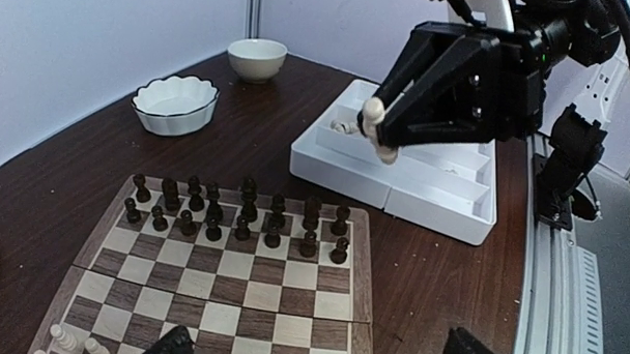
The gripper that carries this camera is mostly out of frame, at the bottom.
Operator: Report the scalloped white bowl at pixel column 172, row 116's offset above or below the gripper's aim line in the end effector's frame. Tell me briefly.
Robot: The gripper should go 3.6 centimetres down.
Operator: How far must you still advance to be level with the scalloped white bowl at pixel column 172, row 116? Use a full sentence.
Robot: Measured along the approach axis, the fingertips are short of the scalloped white bowl at pixel column 172, row 116 by 38.5 centimetres.
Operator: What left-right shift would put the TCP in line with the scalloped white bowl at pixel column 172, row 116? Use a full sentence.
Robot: Relative to the jaws, the side-to-side position of the scalloped white bowl at pixel column 172, row 116 is 20.8 centimetres left.
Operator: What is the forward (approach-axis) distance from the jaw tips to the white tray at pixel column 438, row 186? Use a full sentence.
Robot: Along where the gripper points, the separation between its tips and the white tray at pixel column 438, row 186 is 35.6 centimetres.
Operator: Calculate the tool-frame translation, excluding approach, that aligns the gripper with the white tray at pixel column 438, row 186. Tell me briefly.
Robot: It's 16.7 centimetres right and 13.0 centimetres down.
